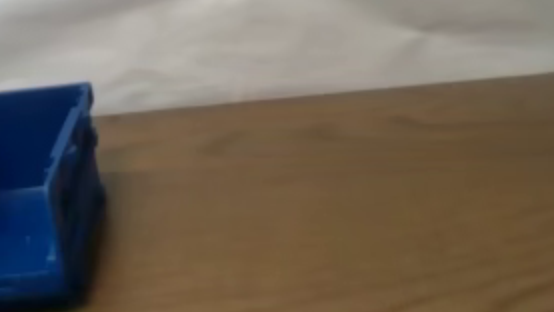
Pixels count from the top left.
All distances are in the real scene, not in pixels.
The vector from point (399, 123) to point (101, 19) has a length of twenty-seven centimetres.
The vector from point (299, 153) to point (449, 63) has a length of twenty centimetres.
The vector from point (337, 311) to point (523, 169) has a length of twenty-one centimetres.
From the lens, point (299, 153) is about fifty-three centimetres away.
Point (523, 169) appears at a camera distance of forty-nine centimetres.
How much farther point (449, 63) is than point (337, 311) from the camera: twenty-seven centimetres.
